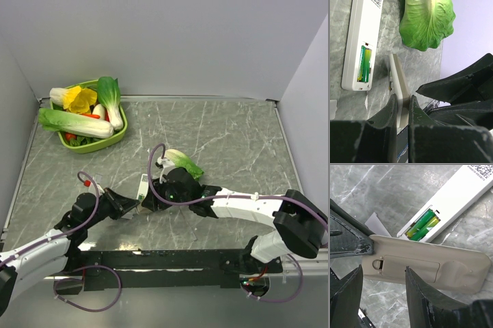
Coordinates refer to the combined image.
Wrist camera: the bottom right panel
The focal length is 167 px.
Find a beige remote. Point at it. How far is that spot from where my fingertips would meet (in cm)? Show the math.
Where the fingertips would meet: pixel (383, 271), depth ≈ 14.9 cm
Beige remote: pixel (433, 266), depth ≈ 16.7 cm
Ahead = object depth - fingertip depth = 16.7 - 14.9 = 1.8 cm
Right of the fingertips ≈ 4.9 cm
Down from the fingertips ≈ -0.3 cm
Total distance = √(ahead² + right² + down²) = √(1.8² + 4.9² + (-0.3)²) = 5.2 cm
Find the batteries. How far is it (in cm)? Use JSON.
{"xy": [422, 225], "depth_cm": 20.9}
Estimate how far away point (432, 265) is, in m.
0.167
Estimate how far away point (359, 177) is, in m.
0.289
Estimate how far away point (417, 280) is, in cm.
11.2
